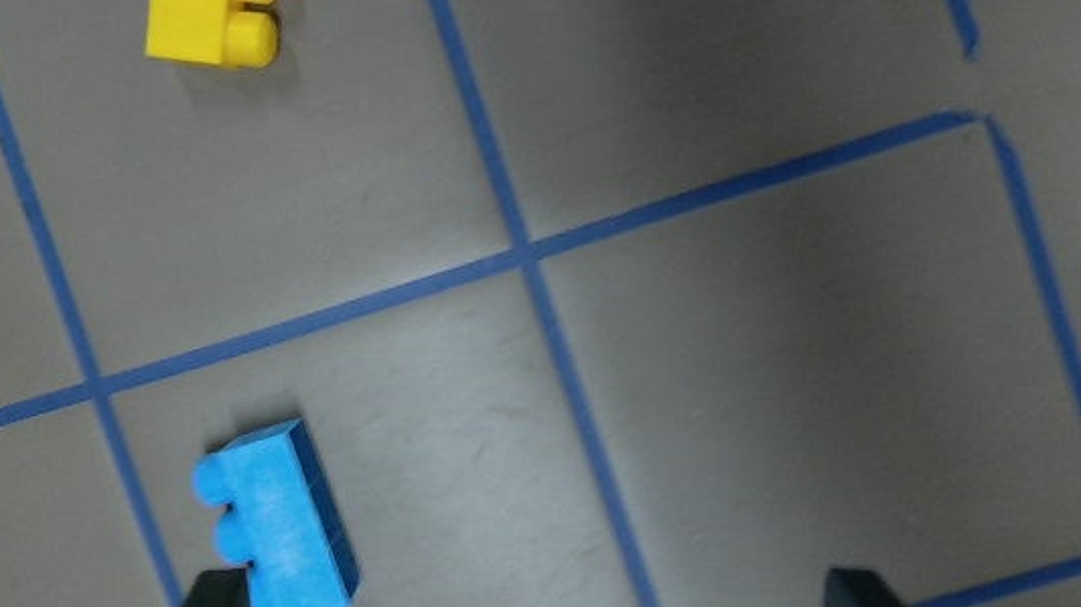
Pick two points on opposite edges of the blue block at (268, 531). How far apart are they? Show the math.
True size ~ 6.0 cm
Edges: (220, 549), (335, 508)
Size in pixels = sqrt((335 - 220)**2 + (549 - 508)**2) = 122 px
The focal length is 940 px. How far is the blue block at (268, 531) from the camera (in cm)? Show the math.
Depth = focal length * true size / size in pixels = 940 * 6.0 / 122 = 46.2 cm
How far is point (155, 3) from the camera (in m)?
0.453
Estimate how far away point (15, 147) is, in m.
0.496
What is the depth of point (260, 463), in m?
0.465
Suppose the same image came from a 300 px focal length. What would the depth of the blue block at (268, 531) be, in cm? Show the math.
Depth = focal length * true size / size in pixels = 300 * 6.0 / 122 = 14.8 cm
